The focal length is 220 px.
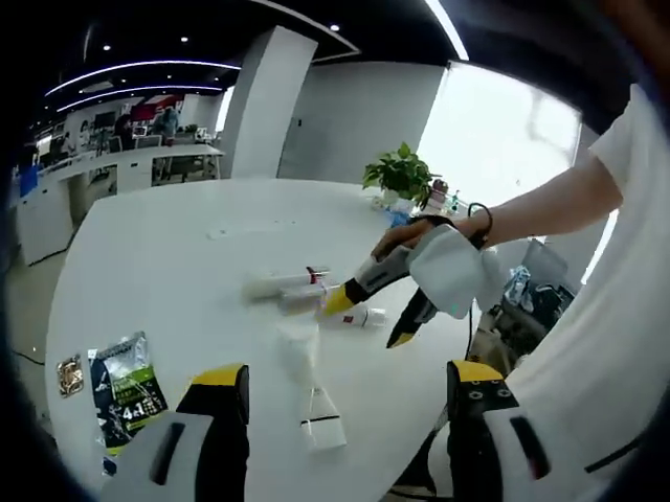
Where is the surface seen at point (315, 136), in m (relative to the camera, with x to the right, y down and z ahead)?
(-0.448, -1.968, 2.955)

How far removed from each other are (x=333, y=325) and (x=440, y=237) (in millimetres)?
225

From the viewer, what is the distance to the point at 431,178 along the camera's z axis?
1.009 meters

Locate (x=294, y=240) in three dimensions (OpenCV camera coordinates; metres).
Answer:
(-0.131, -0.066, 0.565)

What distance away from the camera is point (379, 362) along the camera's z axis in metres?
0.307

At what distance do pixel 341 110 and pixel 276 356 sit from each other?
10.808ft

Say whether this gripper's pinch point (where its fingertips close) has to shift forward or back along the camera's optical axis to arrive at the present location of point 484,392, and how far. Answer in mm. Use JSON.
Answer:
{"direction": "back", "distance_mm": 56}

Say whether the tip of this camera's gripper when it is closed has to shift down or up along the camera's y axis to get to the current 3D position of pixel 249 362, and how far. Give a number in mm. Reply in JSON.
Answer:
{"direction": "down", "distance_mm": 75}

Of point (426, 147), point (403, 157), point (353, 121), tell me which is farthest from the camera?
point (353, 121)

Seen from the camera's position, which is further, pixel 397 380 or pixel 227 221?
pixel 227 221

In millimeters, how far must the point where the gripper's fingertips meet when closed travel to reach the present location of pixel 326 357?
188

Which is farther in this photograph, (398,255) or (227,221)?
(227,221)

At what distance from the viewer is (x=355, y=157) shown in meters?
2.688

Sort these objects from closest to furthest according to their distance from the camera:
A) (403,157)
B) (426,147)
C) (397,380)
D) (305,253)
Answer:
(397,380) → (305,253) → (403,157) → (426,147)

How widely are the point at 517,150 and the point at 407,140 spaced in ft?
4.218

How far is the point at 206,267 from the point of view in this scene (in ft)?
1.220

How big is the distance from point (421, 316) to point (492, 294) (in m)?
0.120

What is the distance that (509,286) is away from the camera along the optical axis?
119.9 cm

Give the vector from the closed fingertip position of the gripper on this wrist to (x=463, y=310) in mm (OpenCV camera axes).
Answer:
(110, -10, 55)

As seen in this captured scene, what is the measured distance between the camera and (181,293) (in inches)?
11.69

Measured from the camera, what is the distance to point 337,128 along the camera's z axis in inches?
106.88

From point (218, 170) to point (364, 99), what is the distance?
6.838ft

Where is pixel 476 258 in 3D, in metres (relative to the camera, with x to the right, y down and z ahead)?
(0.122, -0.006, 0.179)

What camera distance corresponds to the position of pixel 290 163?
3.369 metres

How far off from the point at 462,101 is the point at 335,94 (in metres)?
1.838

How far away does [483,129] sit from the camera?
5.442 ft

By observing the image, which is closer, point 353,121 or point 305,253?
point 305,253
